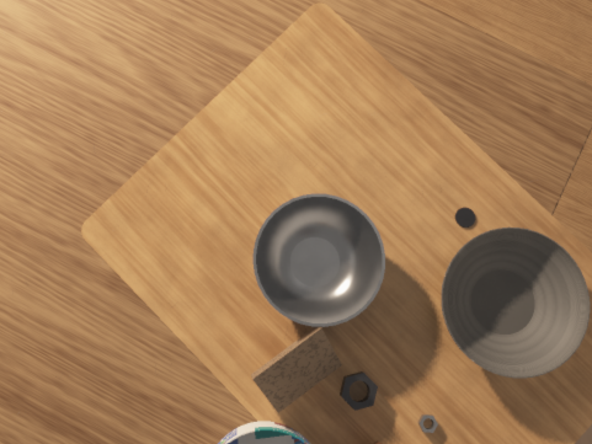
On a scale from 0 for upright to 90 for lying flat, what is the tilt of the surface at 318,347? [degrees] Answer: 35
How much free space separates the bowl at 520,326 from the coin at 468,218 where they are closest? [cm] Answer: 2.8
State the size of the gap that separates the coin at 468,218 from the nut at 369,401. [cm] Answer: 18.0
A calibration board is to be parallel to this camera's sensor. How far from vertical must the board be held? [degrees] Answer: 82
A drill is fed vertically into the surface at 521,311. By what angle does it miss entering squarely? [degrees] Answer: 0
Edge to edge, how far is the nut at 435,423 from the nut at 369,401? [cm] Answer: 4.9
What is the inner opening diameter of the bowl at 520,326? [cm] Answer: 14.2
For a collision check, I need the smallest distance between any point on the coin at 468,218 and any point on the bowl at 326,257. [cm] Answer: 9.8
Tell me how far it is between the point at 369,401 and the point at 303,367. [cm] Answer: 7.6
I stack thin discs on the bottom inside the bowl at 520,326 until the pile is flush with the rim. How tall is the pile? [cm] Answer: 3.9
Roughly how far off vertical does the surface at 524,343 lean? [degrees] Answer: 58
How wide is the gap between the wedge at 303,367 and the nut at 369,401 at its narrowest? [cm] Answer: 1.0
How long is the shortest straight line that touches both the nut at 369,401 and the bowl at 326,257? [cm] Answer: 5.8
